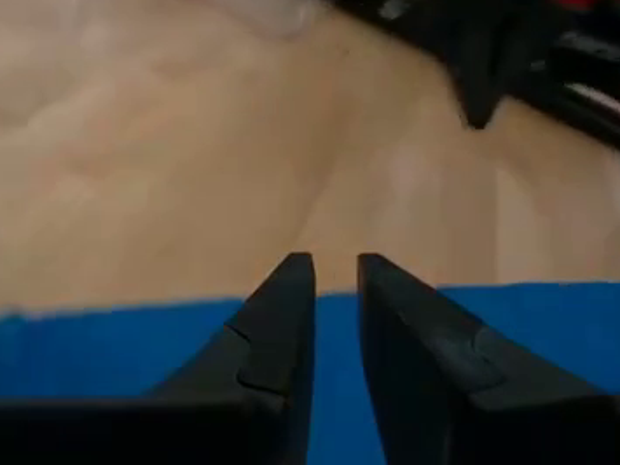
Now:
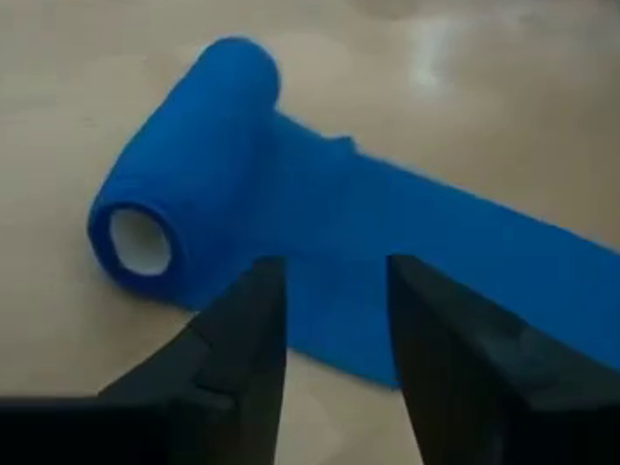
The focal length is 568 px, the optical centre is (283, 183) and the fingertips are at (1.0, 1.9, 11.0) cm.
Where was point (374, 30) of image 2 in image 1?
[7, 145]
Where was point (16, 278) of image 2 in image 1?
out of view
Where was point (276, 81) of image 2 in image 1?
out of view
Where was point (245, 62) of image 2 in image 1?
out of view
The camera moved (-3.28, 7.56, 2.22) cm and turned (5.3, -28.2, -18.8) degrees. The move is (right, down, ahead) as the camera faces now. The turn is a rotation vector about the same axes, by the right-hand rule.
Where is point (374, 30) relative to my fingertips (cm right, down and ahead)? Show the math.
In image 1: (7, 145)
Lens distortion: small
Corrected for the turn = (7, 145) rotated by (-5.3, 28.2, 18.8) degrees = (317, 164)
Disparity in y = 164 - 30 = 134 px
Pixels from centre = 164 - 183 = -19 px
Depth = (focal length * move down - pixels from centre * move ahead) / disparity = (568 * 7.56 - (-19) * 2.22) / 134 = (4294.08 - (-42.18)) / 134 = 4336.26 / 134 = 32.4 cm
Right of the camera = (x - centre x) * depth / focal length = (374 - 283) * 32.4 / 568 = 5.2 cm
Down from the camera = (y - centre y) * depth / focal length = (30 - 183) * 32.4 / 568 = -8.7 cm
From the fingertips = (right, down, depth) - fingertips = (5.2, -8.7, 32.4) - (1.0, 1.9, 11.0) = (4.2, -10.6, 21.4) cm
Is that point where the fingertips would close? no
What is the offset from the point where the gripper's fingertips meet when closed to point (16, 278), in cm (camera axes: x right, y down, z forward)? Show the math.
In image 1: out of view, so can't triangulate
Estimated depth ~ 15.6 cm
Right of the camera = (x - centre x) * depth / focal length = (16 - 283) * 15.6 / 568 = -7.3 cm
Down from the camera = (y - centre y) * depth / focal length = (278 - 183) * 15.6 / 568 = 2.6 cm
From the fingertips = (right, down, depth) - fingertips = (-7.3, 2.6, 15.6) - (1.0, 1.9, 11.0) = (-8.3, 0.7, 4.6) cm
Is that point where the fingertips would close? no
